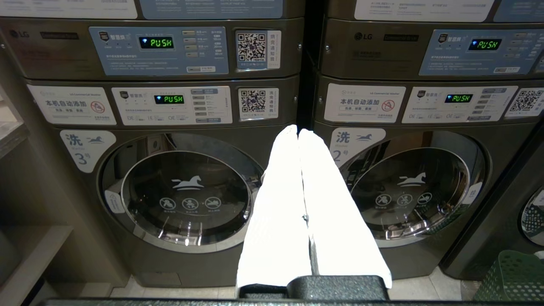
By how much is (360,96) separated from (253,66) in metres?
0.276

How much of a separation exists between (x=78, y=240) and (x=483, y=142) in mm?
1424

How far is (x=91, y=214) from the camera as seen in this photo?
98.7 centimetres

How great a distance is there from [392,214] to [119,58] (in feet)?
3.186

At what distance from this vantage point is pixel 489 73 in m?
0.670

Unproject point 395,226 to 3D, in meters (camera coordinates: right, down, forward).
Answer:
(0.480, 0.269, 1.065)

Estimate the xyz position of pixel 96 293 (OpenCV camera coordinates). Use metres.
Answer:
(-0.746, 0.589, 1.190)

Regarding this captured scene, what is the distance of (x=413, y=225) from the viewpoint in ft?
3.506

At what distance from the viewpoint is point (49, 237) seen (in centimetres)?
95.6

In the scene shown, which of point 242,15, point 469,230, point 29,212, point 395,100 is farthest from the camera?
point 469,230

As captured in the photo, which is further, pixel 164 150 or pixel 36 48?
pixel 164 150

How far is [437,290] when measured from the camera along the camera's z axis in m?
1.286

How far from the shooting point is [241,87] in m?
0.678

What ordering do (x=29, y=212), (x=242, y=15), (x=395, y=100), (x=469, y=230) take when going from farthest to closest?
(x=469, y=230) > (x=29, y=212) > (x=395, y=100) > (x=242, y=15)

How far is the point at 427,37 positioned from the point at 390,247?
0.814 metres

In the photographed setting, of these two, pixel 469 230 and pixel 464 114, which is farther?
pixel 469 230

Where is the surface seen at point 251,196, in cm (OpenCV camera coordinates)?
(-6.2, 13.1, 90.8)

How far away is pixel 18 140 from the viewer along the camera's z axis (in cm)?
74.2

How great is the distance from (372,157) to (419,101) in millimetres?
201

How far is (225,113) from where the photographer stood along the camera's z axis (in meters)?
0.717

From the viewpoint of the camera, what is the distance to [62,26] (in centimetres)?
57.4

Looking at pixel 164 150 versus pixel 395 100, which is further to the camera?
pixel 164 150

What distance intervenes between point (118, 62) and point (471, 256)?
1.501 meters
